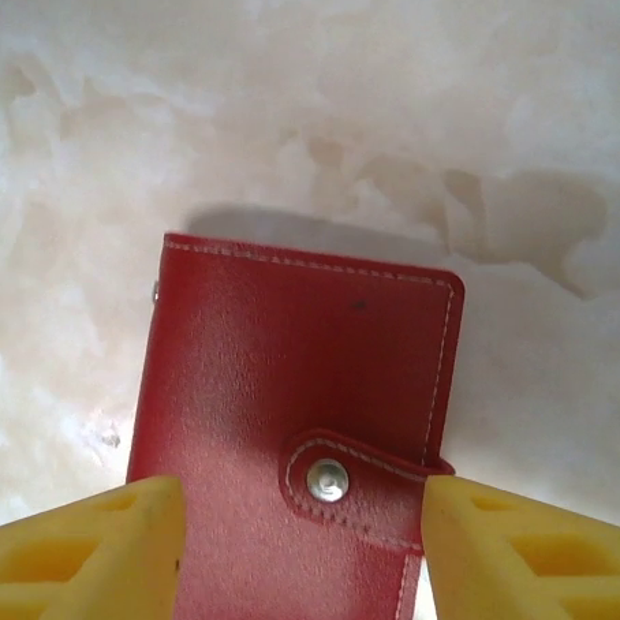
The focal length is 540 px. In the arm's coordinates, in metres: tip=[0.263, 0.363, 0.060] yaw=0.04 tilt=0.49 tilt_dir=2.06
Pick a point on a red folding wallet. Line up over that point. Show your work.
Red folding wallet: pixel (298, 369)
Where the gripper would land: (332, 452)
Error right in the image ≈ -0.008 m
Error up in the image ≈ 0.018 m
Image right, in the arm's axes = (cos(yaw), sin(yaw)) = (cos(0.04), sin(0.04)) = (0.999, 0.040)
Image up, in the arm's axes = (-sin(yaw), cos(yaw)) = (-0.040, 0.999)
Move = error right × image right + error up × image up = -0.008 × (0.999, 0.040) + 0.018 × (-0.040, 0.999) = (-0.009, 0.018) m
Target = tip + move = (0.263, 0.363) + (-0.009, 0.018) = (0.254, 0.381) m
Length of the move = √((-0.009)² + 0.018²) = 0.02012 m
Lined up to begin with (within 0.02 m)? 0.02012 ≥ 0.02, so no
